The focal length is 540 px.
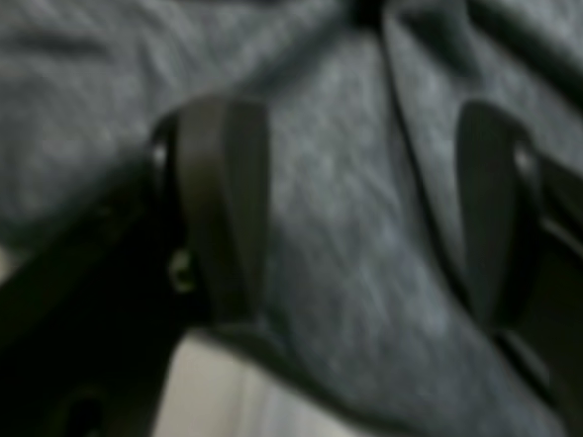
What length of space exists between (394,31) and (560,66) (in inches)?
2.21

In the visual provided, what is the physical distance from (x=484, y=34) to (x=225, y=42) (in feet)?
0.277

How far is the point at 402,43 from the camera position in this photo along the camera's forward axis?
0.168 meters

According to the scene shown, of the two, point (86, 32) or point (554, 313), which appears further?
point (86, 32)

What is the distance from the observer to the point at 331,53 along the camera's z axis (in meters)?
0.170

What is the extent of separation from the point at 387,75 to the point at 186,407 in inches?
4.60

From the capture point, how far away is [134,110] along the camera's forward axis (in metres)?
0.160

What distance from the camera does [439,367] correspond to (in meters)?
0.161

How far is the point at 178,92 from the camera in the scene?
161 mm

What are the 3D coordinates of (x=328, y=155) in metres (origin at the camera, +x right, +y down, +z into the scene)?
(0.012, -0.020, 0.168)

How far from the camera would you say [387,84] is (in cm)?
16.8

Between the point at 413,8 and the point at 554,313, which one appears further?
the point at 413,8

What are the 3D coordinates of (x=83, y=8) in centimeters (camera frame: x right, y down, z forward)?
(-6.2, -6.4, 17.0)

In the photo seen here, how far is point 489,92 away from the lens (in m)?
0.171

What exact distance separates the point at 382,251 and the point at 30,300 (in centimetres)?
11.2

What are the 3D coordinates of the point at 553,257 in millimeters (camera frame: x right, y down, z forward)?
(40, 6, 79)

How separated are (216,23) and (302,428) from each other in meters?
0.126

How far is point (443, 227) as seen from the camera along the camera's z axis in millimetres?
161

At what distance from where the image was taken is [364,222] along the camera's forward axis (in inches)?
6.55

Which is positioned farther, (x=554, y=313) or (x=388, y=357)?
(x=388, y=357)

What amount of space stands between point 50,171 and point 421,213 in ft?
0.345
